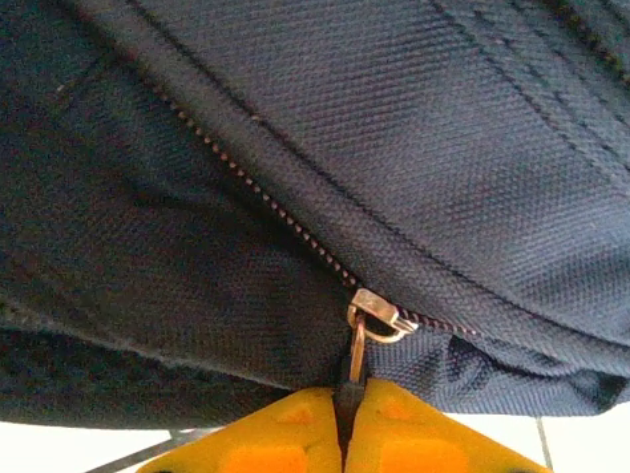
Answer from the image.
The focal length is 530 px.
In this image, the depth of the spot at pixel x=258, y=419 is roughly 8.0 cm.
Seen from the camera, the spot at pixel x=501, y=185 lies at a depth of 8.9 cm.
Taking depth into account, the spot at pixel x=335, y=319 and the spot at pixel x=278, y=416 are 2.2 cm apart.
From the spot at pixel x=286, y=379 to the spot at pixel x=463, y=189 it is 4.7 cm.
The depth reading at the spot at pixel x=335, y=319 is 9.6 cm.
